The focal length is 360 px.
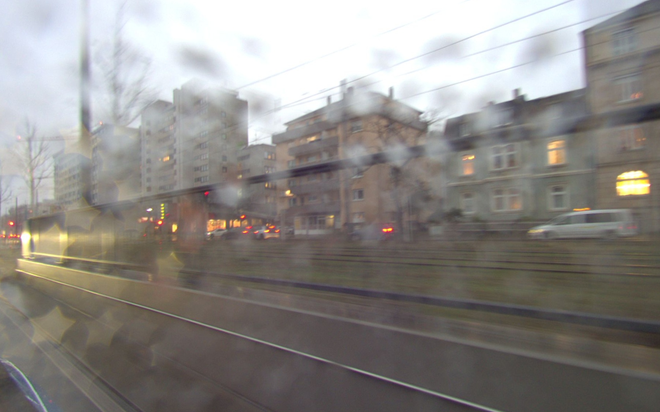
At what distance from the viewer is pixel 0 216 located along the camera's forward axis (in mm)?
22165

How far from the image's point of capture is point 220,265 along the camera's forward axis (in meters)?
9.75

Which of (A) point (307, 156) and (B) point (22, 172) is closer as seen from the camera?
(B) point (22, 172)

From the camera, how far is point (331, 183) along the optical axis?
47.0m

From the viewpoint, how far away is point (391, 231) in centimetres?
2790

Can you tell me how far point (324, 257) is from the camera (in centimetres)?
1134

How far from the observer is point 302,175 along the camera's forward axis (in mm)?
52878

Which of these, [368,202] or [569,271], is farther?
[368,202]

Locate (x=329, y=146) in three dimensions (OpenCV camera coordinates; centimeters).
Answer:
(-7, -757, 4742)

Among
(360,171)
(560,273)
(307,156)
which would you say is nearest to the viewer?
(560,273)

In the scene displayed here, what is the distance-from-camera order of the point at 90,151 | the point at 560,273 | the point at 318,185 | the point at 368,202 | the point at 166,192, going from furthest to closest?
1. the point at 166,192
2. the point at 318,185
3. the point at 368,202
4. the point at 90,151
5. the point at 560,273

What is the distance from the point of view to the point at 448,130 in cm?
196

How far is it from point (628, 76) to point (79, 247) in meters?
7.72

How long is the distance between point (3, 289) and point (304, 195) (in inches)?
1783

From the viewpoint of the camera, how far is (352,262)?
933 centimetres

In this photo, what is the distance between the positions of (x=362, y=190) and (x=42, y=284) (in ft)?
126

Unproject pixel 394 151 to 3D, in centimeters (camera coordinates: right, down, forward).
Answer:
(811, -665, 4625)

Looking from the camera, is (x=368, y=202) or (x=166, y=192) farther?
(x=166, y=192)

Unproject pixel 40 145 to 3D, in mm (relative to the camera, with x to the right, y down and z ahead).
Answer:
(-12873, -2609, 15986)

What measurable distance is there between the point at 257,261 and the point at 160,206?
203 feet

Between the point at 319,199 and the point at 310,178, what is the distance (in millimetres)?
3542

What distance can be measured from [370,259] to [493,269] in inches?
143

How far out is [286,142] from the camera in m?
55.3
